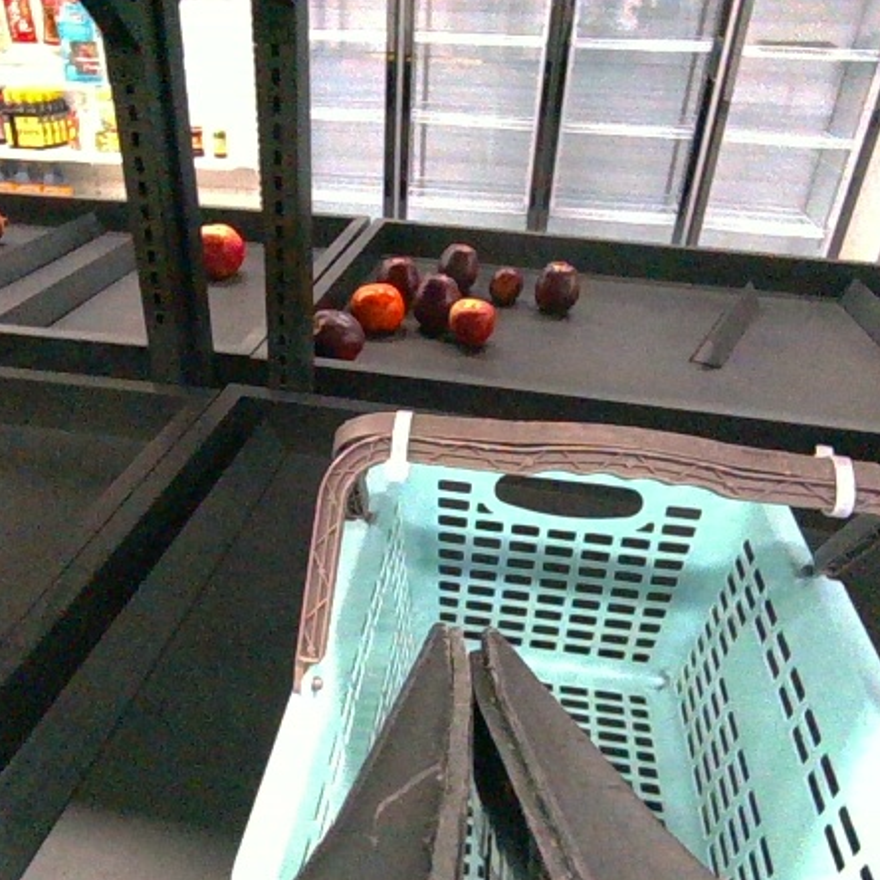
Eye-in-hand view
Suppose a half-photo thumbnail must include the part of the basket at (672,611). Which half, right or left, should it show? Right
With the camera turning leftward, would whatever is at the centre of the current view leave the shot earlier or later than the basket at (672,611)? Later
